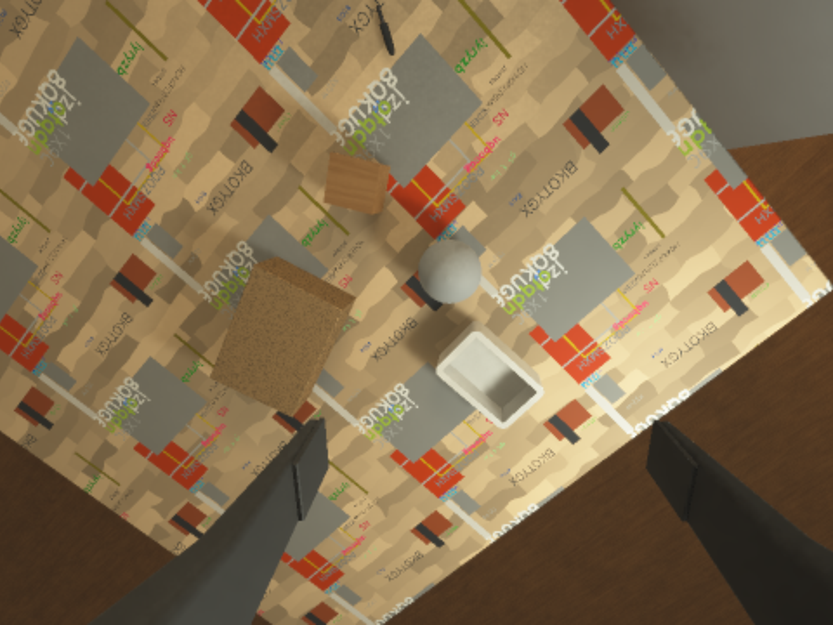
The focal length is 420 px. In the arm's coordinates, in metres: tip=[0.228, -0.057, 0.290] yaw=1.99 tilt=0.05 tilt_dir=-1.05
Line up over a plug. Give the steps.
Plug: pixel (386, 32)
Spot straight below the gripper: (483, 262)
Offset right in the image ~ -0.088 m
Offset up in the image ~ 0.195 m
Image right, in the arm's axes = (cos(yaw), sin(yaw)) = (cos(1.99), sin(1.99)) = (-0.407, 0.913)
Image up, in the arm's axes = (-sin(yaw), cos(yaw)) = (-0.913, -0.407)
Move = offset right * image right + offset up * image up = -0.088 * (-0.407, 0.913) + 0.195 * (-0.913, -0.407) = (-0.142, -0.160) m
Target = tip + move = (0.228, -0.057) + (-0.142, -0.160) = (0.086, -0.217) m
Length of the move = sqrt((-0.142)**2 + (-0.160)**2) = 0.214 m
Lined up already (within 0.02 m)? 0.214 >= 0.02, so no
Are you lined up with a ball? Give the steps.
Ball: pixel (450, 271)
Spot straight below the gripper: (483, 262)
Offset right in the image ~ -0.029 m
Offset up in the image ~ 0.002 m
Image right, in the arm's axes = (cos(yaw), sin(yaw)) = (cos(1.99), sin(1.99)) = (-0.407, 0.913)
Image up, in the arm's axes = (-sin(yaw), cos(yaw)) = (-0.913, -0.407)
Move = offset right * image right + offset up * image up = -0.029 * (-0.407, 0.913) + 0.002 * (-0.913, -0.407) = (0.010, -0.027) m
Target = tip + move = (0.228, -0.057) + (0.010, -0.027) = (0.238, -0.084) m
Length of the move = sqrt(0.010**2 + (-0.027)**2) = 0.029 m
Lined up (within 0.02 m)? 0.029 >= 0.02, so no
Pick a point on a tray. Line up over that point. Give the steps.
Tray: pixel (490, 375)
Spot straight below the gripper: (483, 262)
Offset right in the image ~ 0.011 m
Offset up in the image ~ -0.120 m
Image right, in the arm's axes = (cos(yaw), sin(yaw)) = (cos(1.99), sin(1.99)) = (-0.407, 0.913)
Image up, in the arm's axes = (-sin(yaw), cos(yaw)) = (-0.913, -0.407)
Move = offset right * image right + offset up * image up = 0.011 * (-0.407, 0.913) + (-0.120) * (-0.913, -0.407) = (0.105, 0.059) m
Target = tip + move = (0.228, -0.057) + (0.105, 0.059) = (0.333, 0.002) m
Length of the move = sqrt(0.105**2 + 0.059**2) = 0.120 m
Lined up already (within 0.02 m)? 0.120 >= 0.02, so no
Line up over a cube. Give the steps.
Cube: pixel (356, 184)
Spot straight below the gripper: (483, 262)
Offset right in the image ~ -0.109 m
Offset up in the image ~ 0.072 m
Image right, in the arm's axes = (cos(yaw), sin(yaw)) = (cos(1.99), sin(1.99)) = (-0.407, 0.913)
Image up, in the arm's axes = (-sin(yaw), cos(yaw)) = (-0.913, -0.407)
Move = offset right * image right + offset up * image up = -0.109 * (-0.407, 0.913) + 0.072 * (-0.913, -0.407) = (-0.021, -0.129) m
Target = tip + move = (0.228, -0.057) + (-0.021, -0.129) = (0.207, -0.186) m
Length of the move = sqrt((-0.021)**2 + (-0.129)**2) = 0.131 m
Lined up already (within 0.02 m)? 0.131 >= 0.02, so no
